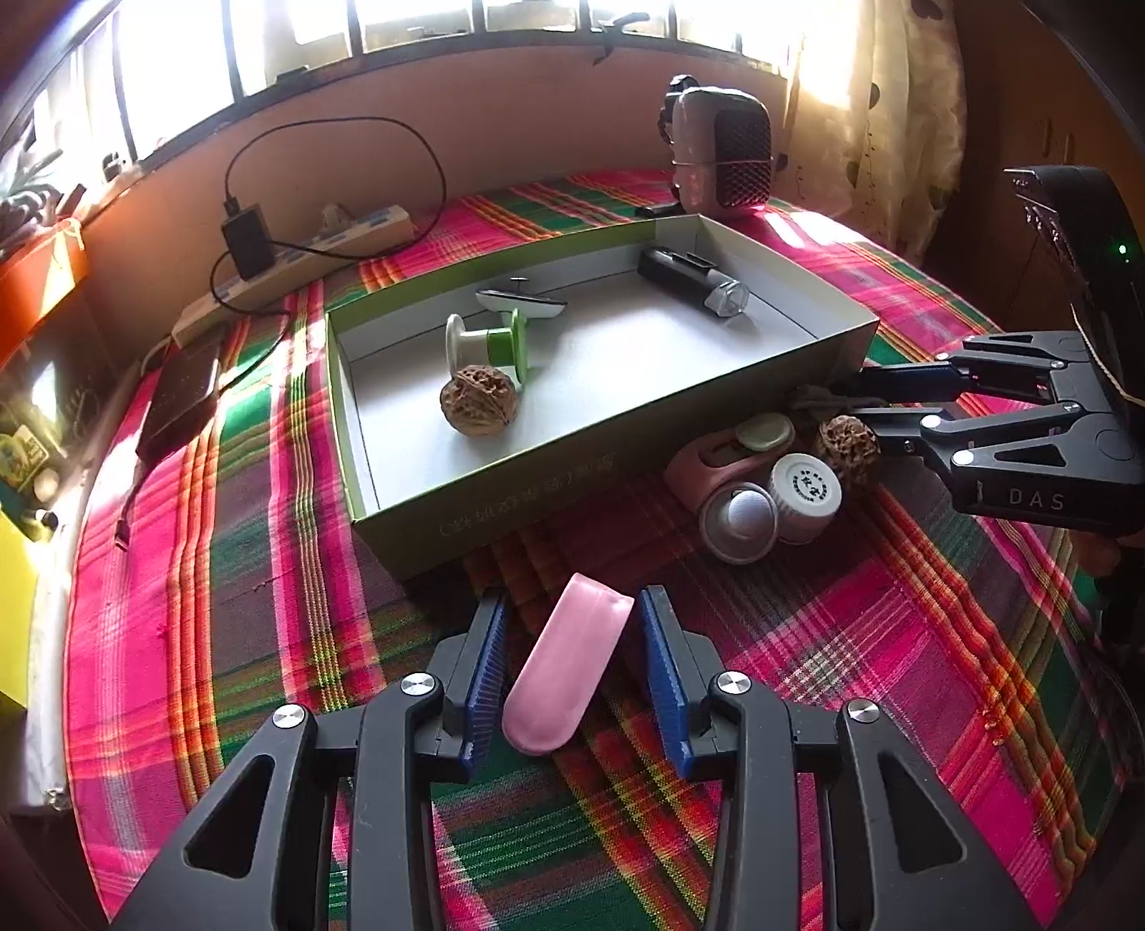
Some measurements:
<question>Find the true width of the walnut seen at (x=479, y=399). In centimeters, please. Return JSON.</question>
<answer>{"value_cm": 3.0}</answer>
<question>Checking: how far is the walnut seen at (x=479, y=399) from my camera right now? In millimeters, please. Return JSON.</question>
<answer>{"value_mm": 156}</answer>
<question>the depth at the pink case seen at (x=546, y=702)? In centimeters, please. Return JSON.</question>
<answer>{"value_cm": 9.2}</answer>
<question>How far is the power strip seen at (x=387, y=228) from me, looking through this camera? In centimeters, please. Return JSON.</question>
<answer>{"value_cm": 32.4}</answer>
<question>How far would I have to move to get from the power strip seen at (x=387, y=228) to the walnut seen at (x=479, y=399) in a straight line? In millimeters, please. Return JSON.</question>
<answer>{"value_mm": 294}</answer>
